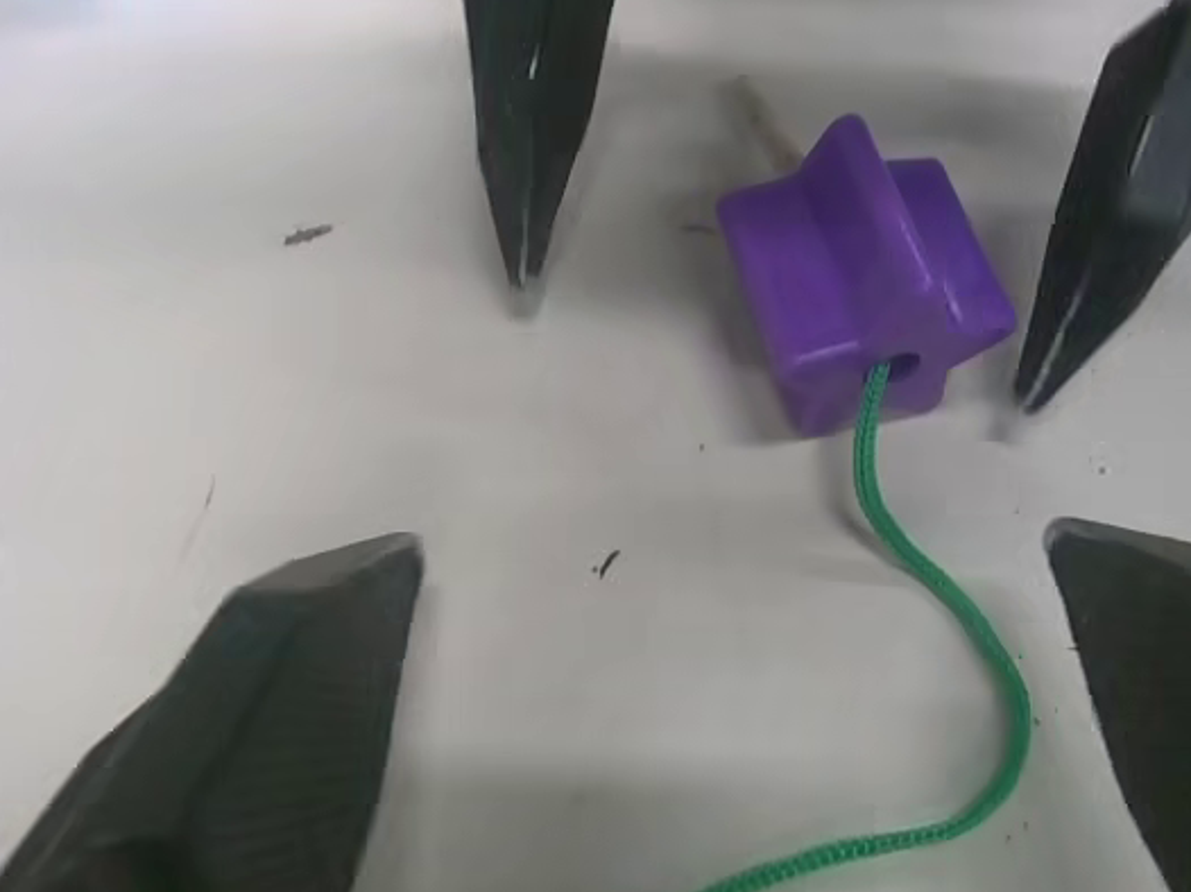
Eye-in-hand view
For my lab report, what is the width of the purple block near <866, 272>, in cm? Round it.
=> About 3 cm.
